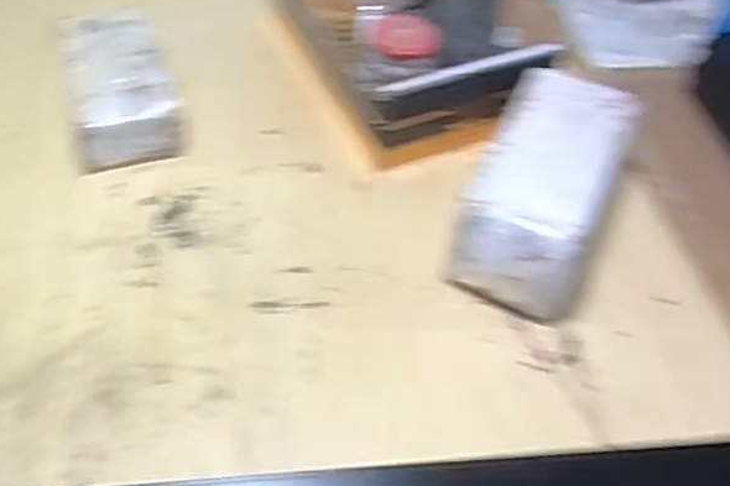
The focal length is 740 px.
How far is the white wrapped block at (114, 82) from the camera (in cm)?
79.1
